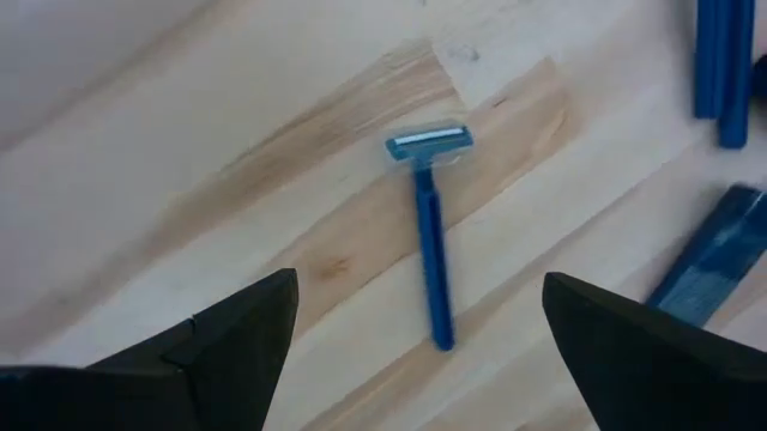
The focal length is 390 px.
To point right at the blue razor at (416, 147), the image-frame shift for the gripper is up.
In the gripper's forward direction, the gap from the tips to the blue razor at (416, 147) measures 0.079 metres.
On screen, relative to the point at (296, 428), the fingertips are higher.
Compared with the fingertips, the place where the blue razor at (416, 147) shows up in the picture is higher.
